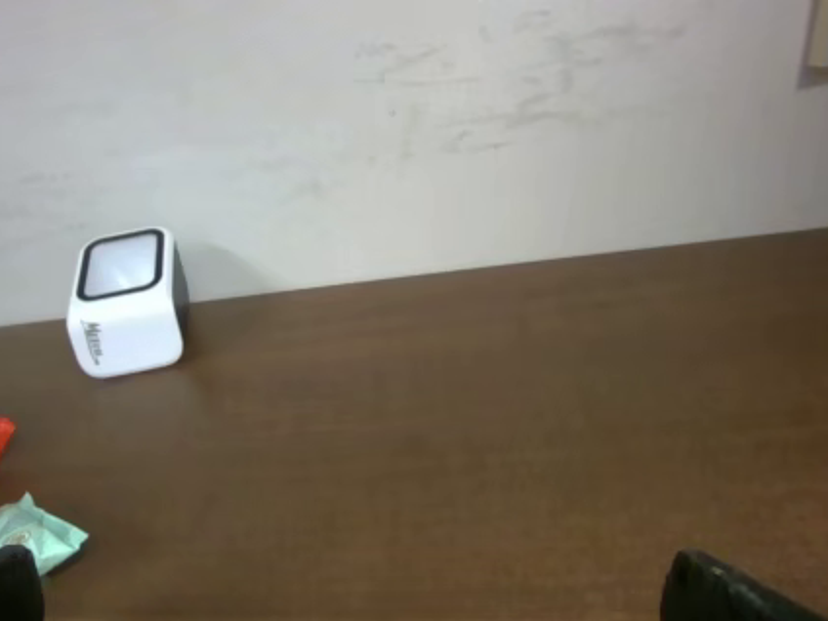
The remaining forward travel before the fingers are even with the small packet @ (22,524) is 7 inches.
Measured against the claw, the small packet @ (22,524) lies left.
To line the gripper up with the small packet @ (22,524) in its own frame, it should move 7 inches to the left and 6 inches down.
